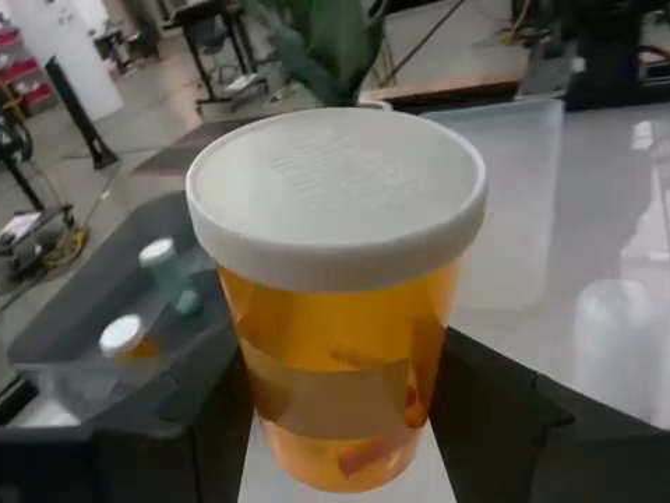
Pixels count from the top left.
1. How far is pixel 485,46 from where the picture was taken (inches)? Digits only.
133.9
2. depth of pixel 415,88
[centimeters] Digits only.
64.0
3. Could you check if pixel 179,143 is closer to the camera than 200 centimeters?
No.
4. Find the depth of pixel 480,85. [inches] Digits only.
22.7
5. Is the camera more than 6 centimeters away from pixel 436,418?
Yes.
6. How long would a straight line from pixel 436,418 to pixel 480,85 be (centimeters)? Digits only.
56.1
